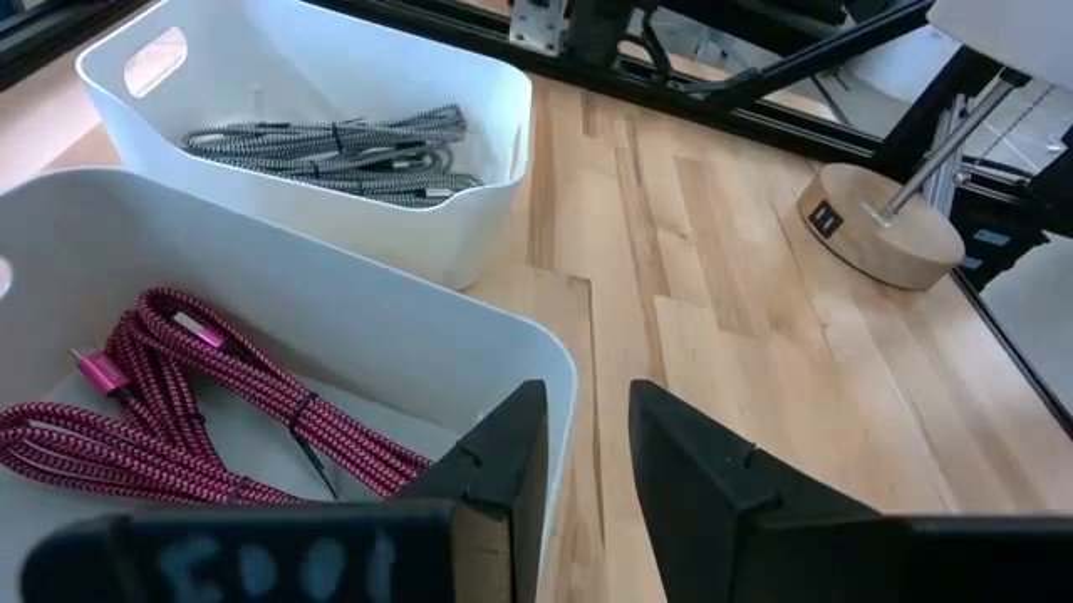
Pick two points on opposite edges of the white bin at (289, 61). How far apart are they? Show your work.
Real size ≈ 21.2 cm
Opposite edges: (105, 40), (515, 189)
Apparent size = sqrt((515 - 105)^2 + (189 - 40)^2) = 436 px
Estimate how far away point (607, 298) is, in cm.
35.7
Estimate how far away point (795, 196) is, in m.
0.544
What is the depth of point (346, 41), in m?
0.342
